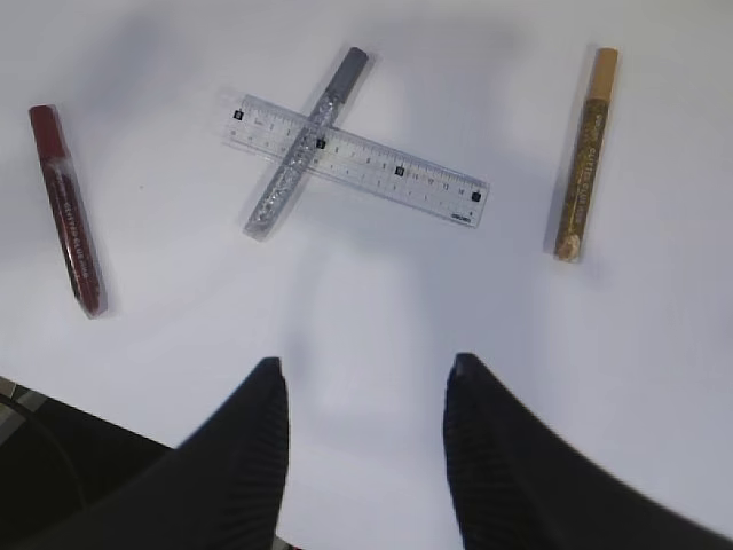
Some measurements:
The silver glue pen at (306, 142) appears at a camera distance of 34 centimetres.
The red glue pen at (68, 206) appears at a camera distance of 33 centimetres.
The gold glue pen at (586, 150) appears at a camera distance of 34 centimetres.
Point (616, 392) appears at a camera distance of 34 centimetres.
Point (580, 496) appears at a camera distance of 7 centimetres.
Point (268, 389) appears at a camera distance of 10 centimetres.
